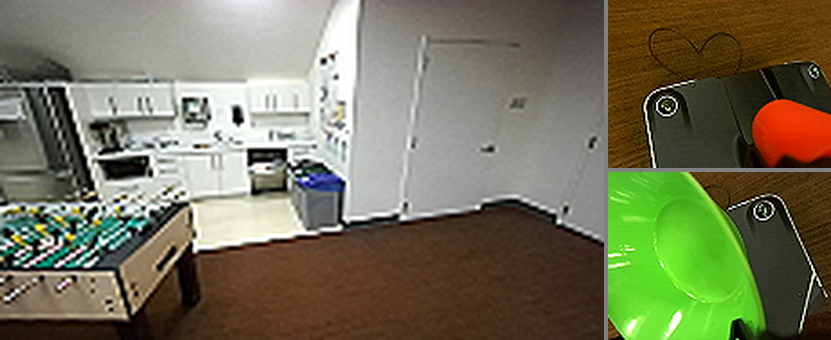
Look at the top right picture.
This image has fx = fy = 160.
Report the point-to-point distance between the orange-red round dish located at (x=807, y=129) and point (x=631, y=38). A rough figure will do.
87 cm.
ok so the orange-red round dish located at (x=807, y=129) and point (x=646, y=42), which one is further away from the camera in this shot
Point (x=646, y=42).
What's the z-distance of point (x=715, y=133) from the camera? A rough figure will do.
45 cm.
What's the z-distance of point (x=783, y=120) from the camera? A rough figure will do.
13 cm.
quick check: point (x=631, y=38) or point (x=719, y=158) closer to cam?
Point (x=719, y=158).
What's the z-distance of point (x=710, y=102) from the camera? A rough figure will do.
48 cm.
